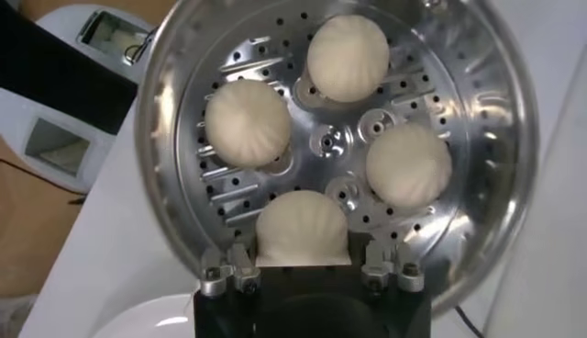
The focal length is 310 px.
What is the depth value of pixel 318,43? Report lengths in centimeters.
Maybe 25.8 centimeters.
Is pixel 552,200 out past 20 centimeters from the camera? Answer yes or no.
yes
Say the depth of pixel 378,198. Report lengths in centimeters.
It's 28.1 centimeters away.
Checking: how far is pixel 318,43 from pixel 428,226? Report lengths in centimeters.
About 18.8 centimeters apart.
